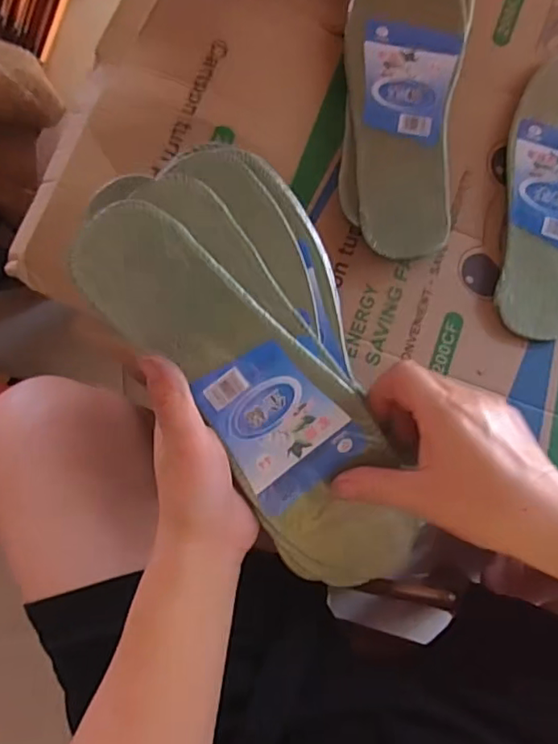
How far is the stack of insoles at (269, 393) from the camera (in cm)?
32.8
